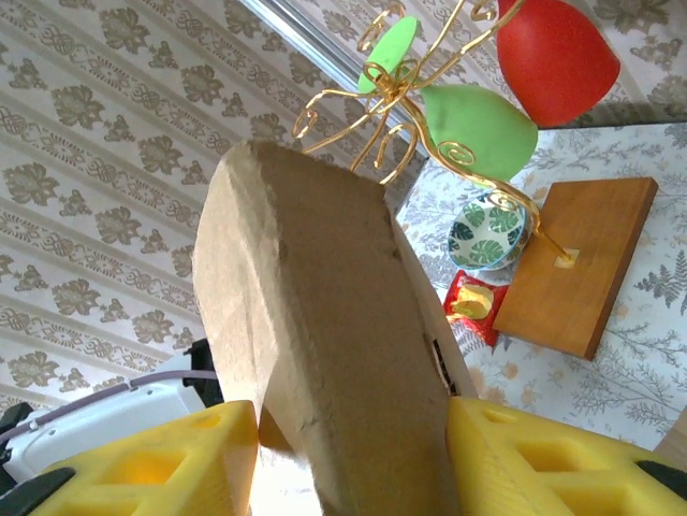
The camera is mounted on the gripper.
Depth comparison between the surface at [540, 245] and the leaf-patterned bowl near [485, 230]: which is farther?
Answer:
The leaf-patterned bowl near [485, 230].
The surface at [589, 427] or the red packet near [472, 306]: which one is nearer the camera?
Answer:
The surface at [589, 427].
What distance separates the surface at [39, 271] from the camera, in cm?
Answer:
67.8 cm.
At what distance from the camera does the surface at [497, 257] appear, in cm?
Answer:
57.7 cm.
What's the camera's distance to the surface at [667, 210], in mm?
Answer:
439 mm.
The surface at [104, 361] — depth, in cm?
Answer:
75.0 cm.
